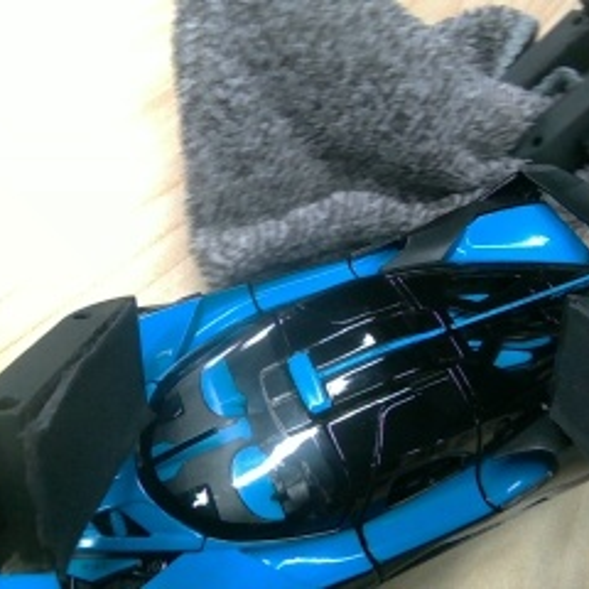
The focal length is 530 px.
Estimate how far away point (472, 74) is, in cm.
13.3
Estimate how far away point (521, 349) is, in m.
0.105
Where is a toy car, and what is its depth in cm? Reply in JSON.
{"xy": [352, 438], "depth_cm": 9.1}
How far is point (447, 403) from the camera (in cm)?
9.5
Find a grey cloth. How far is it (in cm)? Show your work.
Pixel: (357, 121)
Edges: (185, 143), (514, 143)
Span in the image = 514 − 185 = 329 px
True span ≈ 8.5 cm
Depth = focal length × true span / span in the image = 530 × 8.5 / 329 = 13.7 cm
